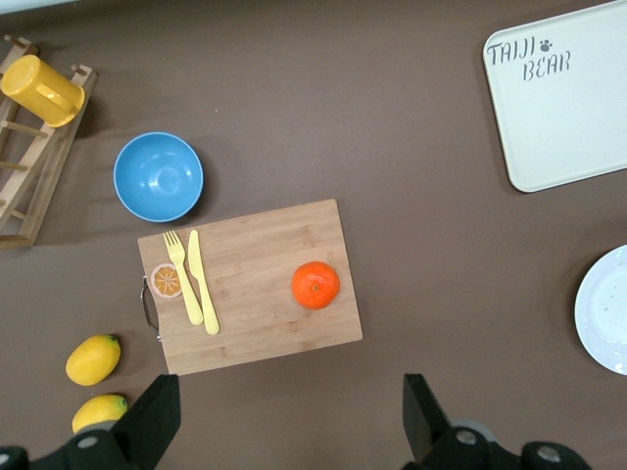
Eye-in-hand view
In this picture, how far from the camera is the point at column 493, row 292? Round it. Write numbers in words.
Twenty-five inches.
In this picture, how far from the camera is the point at column 533, row 214? Round it. Write numbers in words.
Twenty-five inches.
In this picture, how far from the camera is the point at column 32, row 435? Round it. Write numbers in words.
Twenty-five inches.
In this picture, how far from the camera is the point at column 378, row 164? Round it. Write numbers in words.
Twenty-five inches.
In this picture, how far from the camera is the point at column 570, row 17? Round it. Write numbers in words.
Twenty-four inches.
